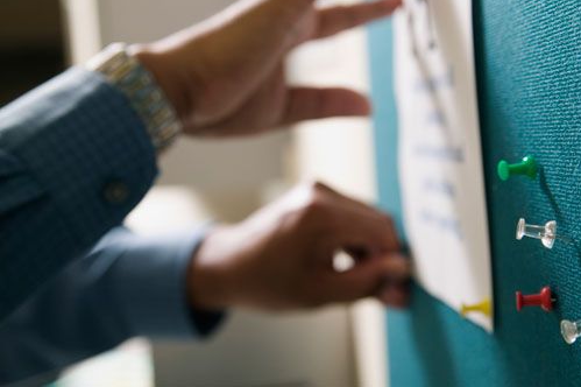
The wristwatch at (139, 92) and the green push pin at (517, 168): which is further from the camera? -> the wristwatch
In three-dimensional space, how far apart are the wristwatch at (139, 92) and the green push pin at (517, 168)? -> ~0.209 metres
